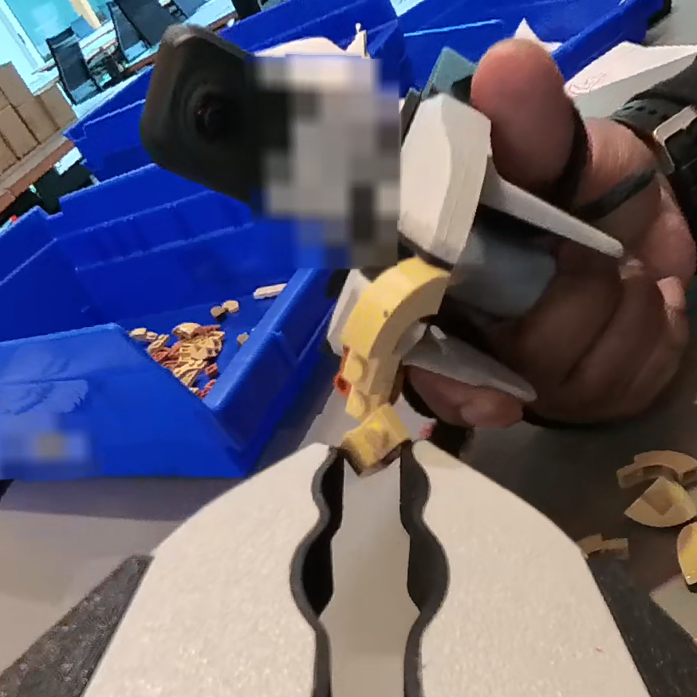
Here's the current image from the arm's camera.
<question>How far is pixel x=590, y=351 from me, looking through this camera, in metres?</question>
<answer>About 0.212 m.</answer>
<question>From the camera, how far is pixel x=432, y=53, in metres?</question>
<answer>I'd estimate 0.793 m.</answer>
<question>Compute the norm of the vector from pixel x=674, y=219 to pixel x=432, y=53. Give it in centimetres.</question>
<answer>Somewhere around 61.4 cm.</answer>
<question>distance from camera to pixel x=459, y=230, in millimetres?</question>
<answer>The camera is 127 mm from pixel x=459, y=230.</answer>
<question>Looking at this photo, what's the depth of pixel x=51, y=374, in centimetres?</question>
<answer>The depth is 31.1 cm.</answer>
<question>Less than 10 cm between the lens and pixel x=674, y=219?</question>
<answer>No</answer>
